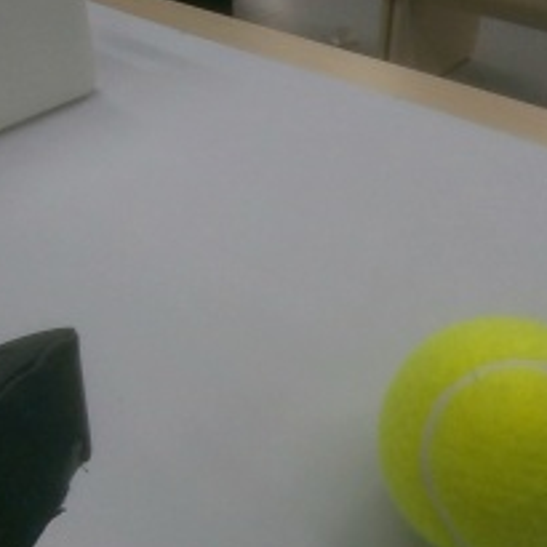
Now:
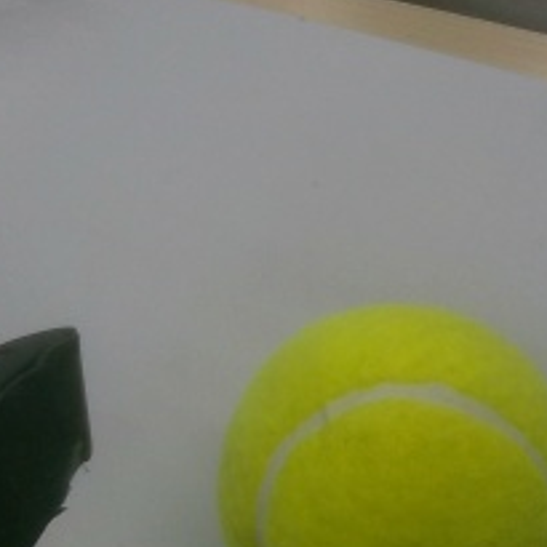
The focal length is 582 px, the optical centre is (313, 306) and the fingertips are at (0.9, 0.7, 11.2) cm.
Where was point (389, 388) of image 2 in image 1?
[516, 361]
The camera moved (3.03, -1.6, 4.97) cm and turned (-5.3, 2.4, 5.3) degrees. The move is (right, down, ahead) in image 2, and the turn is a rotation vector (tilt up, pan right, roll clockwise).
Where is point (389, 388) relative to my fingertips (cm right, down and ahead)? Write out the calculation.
Same point in image 1: (516, 361)
Lens distortion: small
With the camera's turn undone = (516, 361) rotated by (5.3, -2.4, -5.3) degrees = (490, 289)
Parallax in x = 490 − 389 = 101 px
Pixels from centre = 490 − 313 = 177 px
Depth = (focal length × move right − pixels from centre × move ahead) ÷ parallax = (582 × 3.03 − 177 × 4.97) ÷ 101 = (1763.46 − 879.69) ÷ 101 = 883.77 ÷ 101 = 8.8 cm
Right of the camera = (x − centre x) × depth ÷ focal length = (389 − 313) × 8.8 ÷ 582 = 1.1 cm
Down from the camera = (y − centre y) × depth ÷ focal length = (388 − 306) × 8.8 ÷ 582 = 1.2 cm
From the fingertips = (right, down, depth) − fingertips = (1.1, 1.2, 8.8) − (0.9, 0.7, 11.2) = (0.2, 0.5, -2.4) cm
If I closed now, would that point be between the fingertips? maybe
